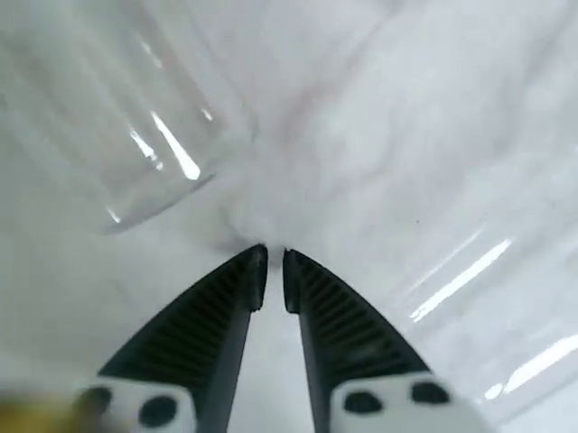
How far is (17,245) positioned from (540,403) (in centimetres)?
19.6

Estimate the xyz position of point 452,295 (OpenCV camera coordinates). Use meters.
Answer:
(0.052, 0.026, 0.138)

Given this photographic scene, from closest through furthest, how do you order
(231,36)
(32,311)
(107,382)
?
(107,382)
(231,36)
(32,311)

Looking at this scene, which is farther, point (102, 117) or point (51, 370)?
point (51, 370)

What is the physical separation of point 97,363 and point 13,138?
8.9 cm

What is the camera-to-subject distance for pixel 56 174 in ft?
0.41

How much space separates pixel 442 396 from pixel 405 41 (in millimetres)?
86

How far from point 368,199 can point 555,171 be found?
0.179ft

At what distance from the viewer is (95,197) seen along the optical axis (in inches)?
5.03

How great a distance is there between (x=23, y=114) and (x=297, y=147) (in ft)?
0.26

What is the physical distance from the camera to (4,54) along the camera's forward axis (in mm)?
111

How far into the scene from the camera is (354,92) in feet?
0.37

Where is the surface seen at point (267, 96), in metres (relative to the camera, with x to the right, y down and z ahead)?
(-0.008, -0.034, 0.114)

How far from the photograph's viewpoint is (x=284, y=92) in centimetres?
11.3

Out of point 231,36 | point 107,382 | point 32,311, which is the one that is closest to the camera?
point 107,382

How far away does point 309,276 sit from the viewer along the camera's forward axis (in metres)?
0.12

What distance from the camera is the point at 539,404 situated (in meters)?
0.15

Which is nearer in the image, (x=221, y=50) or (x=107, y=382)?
(x=107, y=382)

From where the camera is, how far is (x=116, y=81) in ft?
0.37

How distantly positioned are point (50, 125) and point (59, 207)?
0.03 m

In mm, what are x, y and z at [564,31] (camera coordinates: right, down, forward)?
(69, -48, 105)

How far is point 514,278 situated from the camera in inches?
5.27
